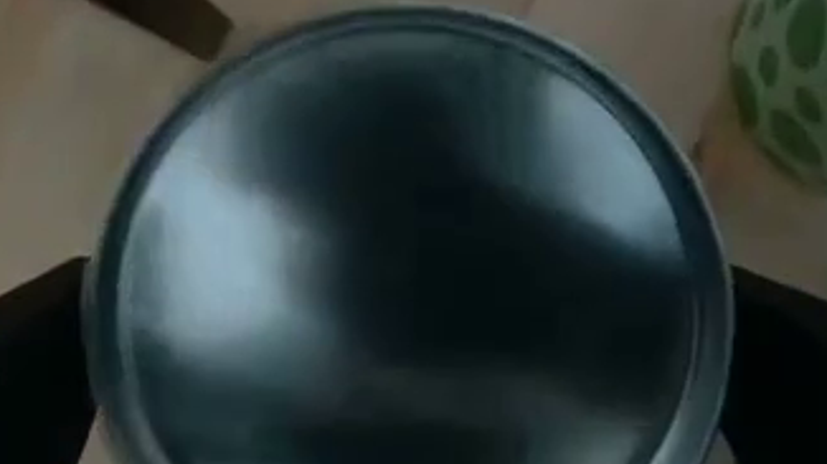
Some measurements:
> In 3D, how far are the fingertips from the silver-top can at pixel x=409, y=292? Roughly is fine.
The gap is 24 millimeters.
